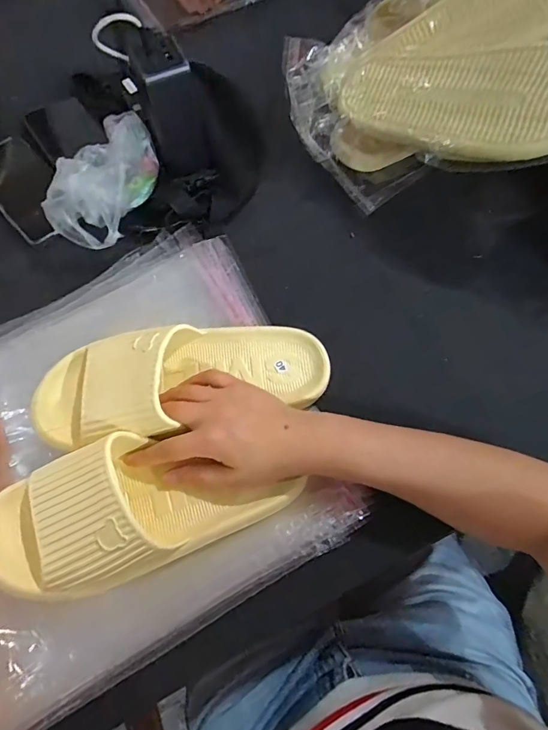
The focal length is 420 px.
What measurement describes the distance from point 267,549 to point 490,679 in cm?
30.5

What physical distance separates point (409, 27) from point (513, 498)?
1.614 feet

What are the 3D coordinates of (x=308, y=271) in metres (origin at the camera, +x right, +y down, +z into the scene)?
(0.037, -0.102, 0.456)

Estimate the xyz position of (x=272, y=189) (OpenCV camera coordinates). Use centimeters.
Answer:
(-0.2, -20.6, 49.2)

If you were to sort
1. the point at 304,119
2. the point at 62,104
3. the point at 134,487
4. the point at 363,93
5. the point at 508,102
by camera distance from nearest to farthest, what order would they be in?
the point at 134,487 → the point at 508,102 → the point at 363,93 → the point at 304,119 → the point at 62,104

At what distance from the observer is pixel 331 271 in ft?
1.453

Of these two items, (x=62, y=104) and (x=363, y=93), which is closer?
(x=363, y=93)

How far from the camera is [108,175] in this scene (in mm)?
415

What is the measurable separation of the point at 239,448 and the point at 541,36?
0.458m

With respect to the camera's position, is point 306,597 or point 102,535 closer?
point 102,535

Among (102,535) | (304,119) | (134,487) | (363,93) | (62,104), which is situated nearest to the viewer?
(102,535)

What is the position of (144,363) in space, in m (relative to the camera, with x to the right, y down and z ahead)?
(-0.106, -0.001, 0.344)

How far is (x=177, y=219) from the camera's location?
0.453 metres

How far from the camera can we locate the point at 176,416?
34.1cm

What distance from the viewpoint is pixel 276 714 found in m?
0.434

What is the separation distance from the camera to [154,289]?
1.370 ft

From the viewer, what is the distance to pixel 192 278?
16.39 inches

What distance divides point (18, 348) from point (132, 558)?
24.7 centimetres

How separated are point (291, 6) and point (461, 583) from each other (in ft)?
2.784

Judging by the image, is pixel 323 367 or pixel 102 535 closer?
pixel 102 535

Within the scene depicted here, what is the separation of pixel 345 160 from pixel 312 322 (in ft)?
0.688

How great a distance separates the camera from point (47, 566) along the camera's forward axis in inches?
12.05

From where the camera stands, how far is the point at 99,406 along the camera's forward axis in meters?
0.348
